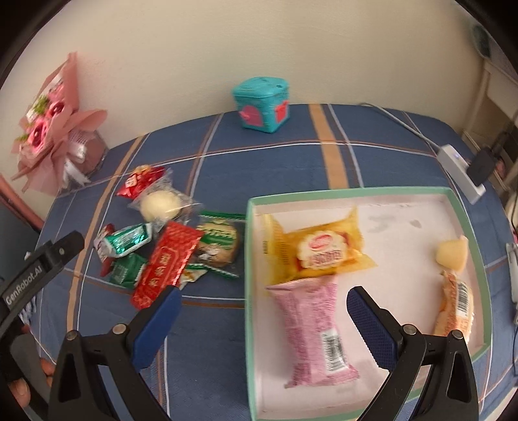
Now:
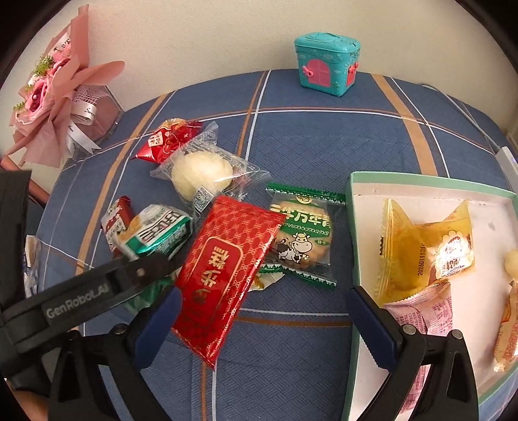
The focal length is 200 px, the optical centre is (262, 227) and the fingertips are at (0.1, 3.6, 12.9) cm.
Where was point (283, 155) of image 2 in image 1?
[215, 190]
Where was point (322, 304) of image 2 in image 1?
[233, 291]
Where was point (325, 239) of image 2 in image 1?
[230, 246]
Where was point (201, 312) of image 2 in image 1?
[154, 292]
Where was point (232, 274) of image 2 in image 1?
[170, 268]
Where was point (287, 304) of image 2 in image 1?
[210, 292]
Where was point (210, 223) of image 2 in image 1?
[162, 238]
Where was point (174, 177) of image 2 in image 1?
[141, 209]
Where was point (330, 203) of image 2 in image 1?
[237, 221]
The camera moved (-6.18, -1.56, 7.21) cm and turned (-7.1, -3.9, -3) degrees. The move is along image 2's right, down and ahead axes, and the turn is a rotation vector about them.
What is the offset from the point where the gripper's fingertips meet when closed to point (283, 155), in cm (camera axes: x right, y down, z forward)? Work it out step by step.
Match in image 1: (215, 190)
Lens distortion: too large to triangulate
Estimated depth ≈ 18.4 cm
Right of the camera ≈ 2.1 cm
Down from the camera ≈ -7.0 cm
From the fingertips = (right, down, depth) − fingertips = (2.1, -7.0, 18.4) − (0.1, 3.6, 12.9) = (2.0, -10.6, 5.5) cm
If I closed now, would that point be between the fingertips? no
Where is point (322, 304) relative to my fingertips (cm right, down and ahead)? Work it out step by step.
Match in image 1: (233, 291)
Lens distortion: too large to triangulate
Estimated depth ≈ 13.2 cm
Right of the camera ≈ 4.3 cm
Down from the camera ≈ 5.5 cm
From the fingertips = (right, down, depth) − fingertips = (4.3, 5.5, 13.2) − (0.1, 3.6, 12.9) = (4.2, 1.9, 0.3) cm
If I closed now, would that point be between the fingertips? no
